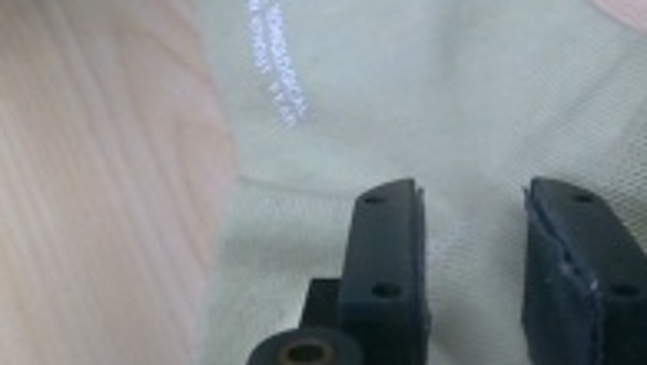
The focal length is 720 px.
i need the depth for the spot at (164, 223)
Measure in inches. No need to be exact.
6 in
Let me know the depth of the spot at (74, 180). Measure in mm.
168 mm
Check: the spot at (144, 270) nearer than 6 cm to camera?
No
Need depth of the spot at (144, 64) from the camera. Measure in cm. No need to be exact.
18 cm
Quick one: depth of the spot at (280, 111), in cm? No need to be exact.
15 cm
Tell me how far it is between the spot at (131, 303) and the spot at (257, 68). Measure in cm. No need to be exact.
5 cm
